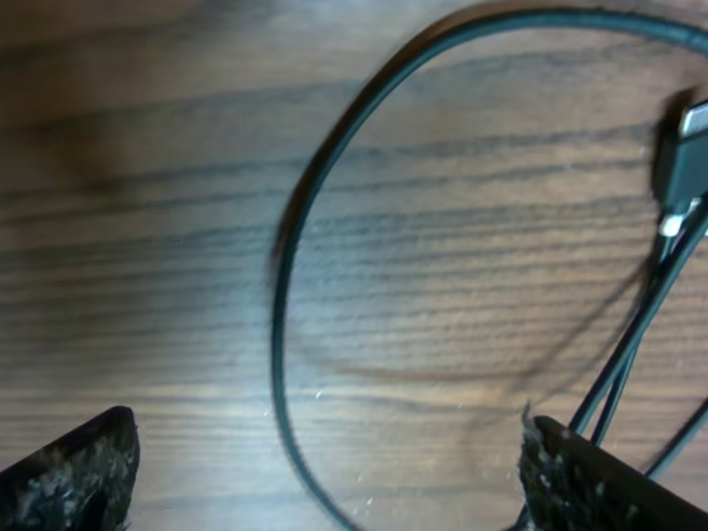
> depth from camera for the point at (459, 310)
5.7 inches.
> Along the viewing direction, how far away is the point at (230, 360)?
Roughly 5.7 inches.
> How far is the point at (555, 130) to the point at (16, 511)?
That's roughly 4.8 inches.
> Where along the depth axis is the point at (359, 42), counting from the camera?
The point at (359, 42) sits about 3.7 inches away.
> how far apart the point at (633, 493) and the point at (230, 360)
About 4.3 inches.
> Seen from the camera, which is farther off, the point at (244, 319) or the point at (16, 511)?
The point at (244, 319), it's more distant.
